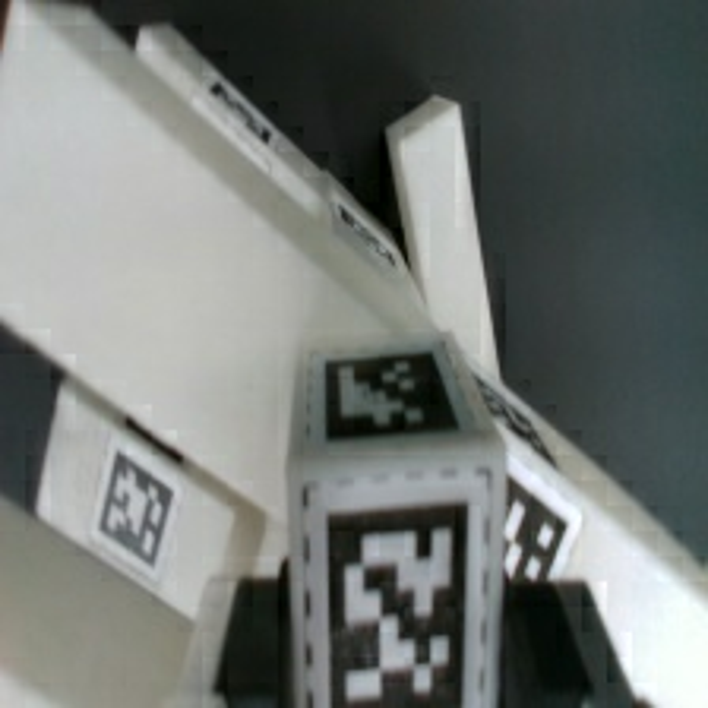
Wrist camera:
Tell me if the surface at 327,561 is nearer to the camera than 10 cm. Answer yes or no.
yes
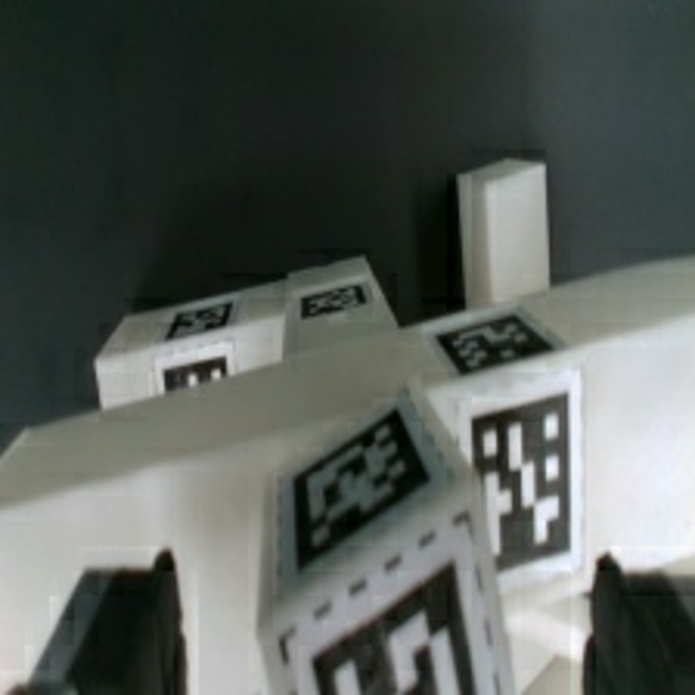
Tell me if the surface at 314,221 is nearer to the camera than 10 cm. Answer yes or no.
no
